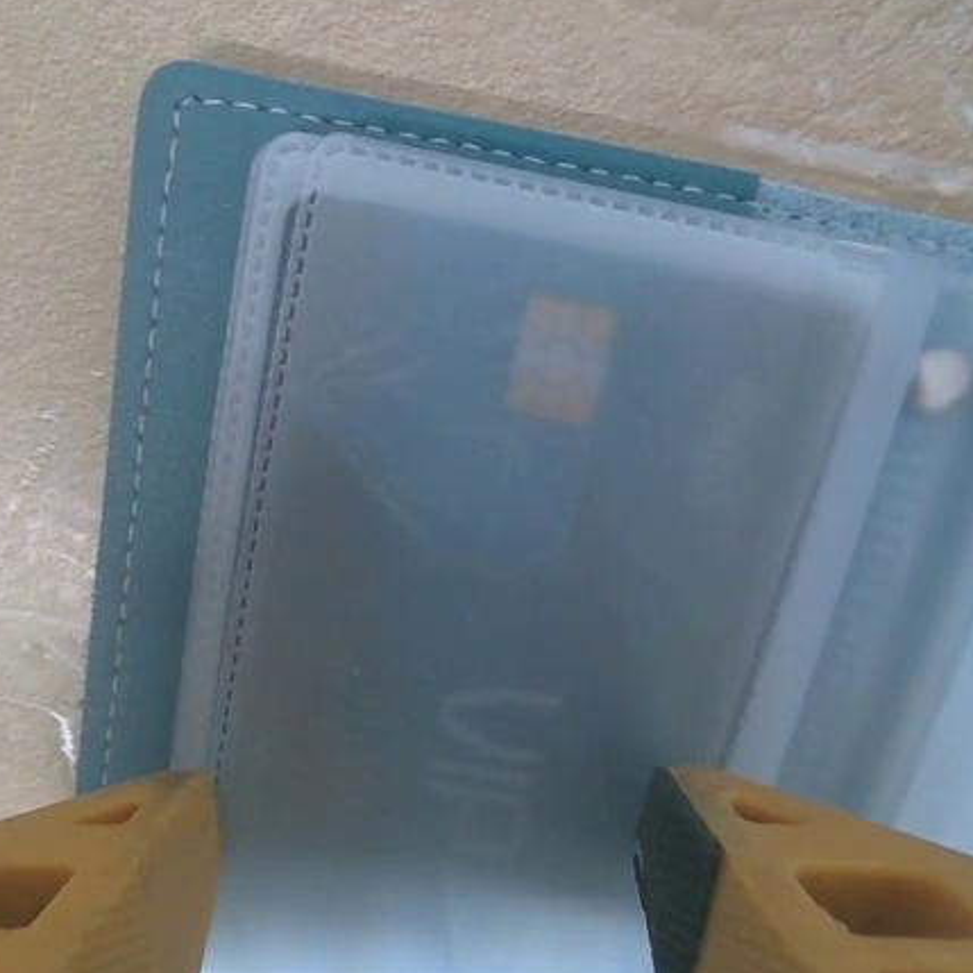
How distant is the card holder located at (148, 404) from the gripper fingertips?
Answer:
52 mm
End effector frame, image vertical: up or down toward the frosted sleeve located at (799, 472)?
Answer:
Up
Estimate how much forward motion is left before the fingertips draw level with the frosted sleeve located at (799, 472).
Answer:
13 mm
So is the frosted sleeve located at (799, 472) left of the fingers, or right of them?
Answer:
Right
